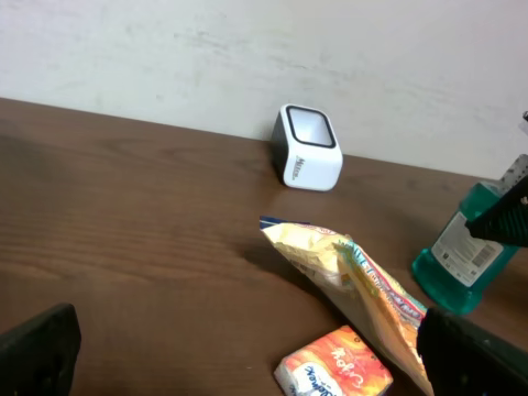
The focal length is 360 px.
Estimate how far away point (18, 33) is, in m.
0.478
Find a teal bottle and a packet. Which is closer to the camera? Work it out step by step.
Teal bottle: at (458, 265), depth: about 35.7 cm
Packet: at (384, 312), depth: about 27.1 cm
Comparison: 27.1 < 35.7
Closer to the camera: packet
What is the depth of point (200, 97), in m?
0.569
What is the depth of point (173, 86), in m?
0.552
